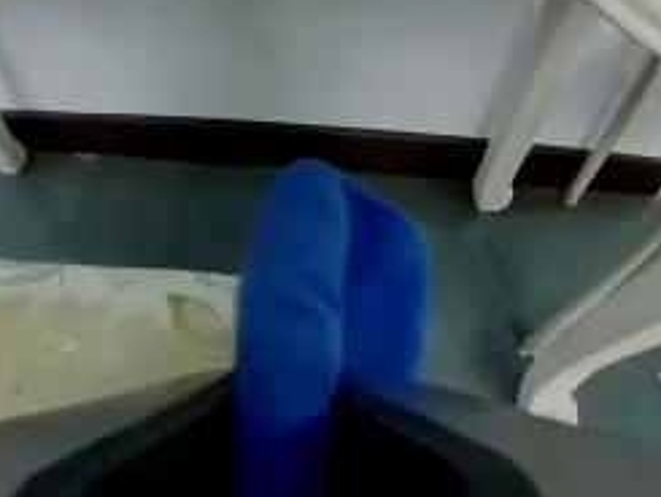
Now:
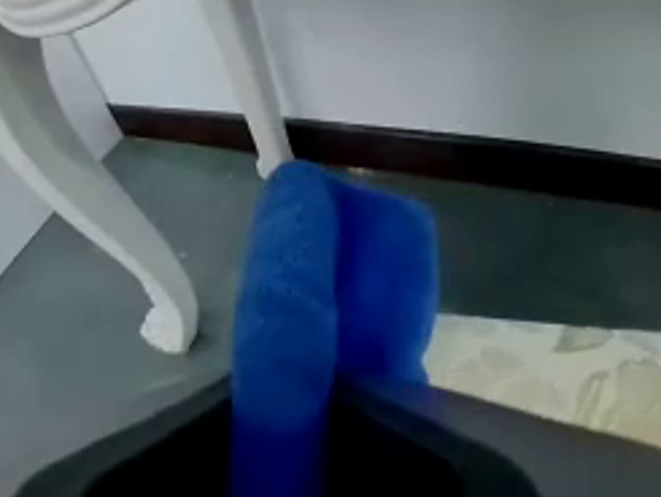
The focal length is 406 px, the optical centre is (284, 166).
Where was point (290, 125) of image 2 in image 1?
[7, 117]
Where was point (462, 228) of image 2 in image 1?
[170, 201]
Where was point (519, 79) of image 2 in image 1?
[197, 61]
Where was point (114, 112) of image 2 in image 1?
out of view
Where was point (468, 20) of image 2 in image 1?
[140, 11]
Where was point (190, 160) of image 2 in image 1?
out of view
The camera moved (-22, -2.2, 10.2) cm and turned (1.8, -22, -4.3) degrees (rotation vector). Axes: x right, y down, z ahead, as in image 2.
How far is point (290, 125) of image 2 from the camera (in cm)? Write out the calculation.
Match in image 1: (7, 117)
Lens distortion: too large to triangulate
Depth ≈ 77.4 cm
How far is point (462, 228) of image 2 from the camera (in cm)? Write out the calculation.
Match in image 1: (170, 201)
Lens distortion: too large to triangulate
Depth ≈ 63.4 cm
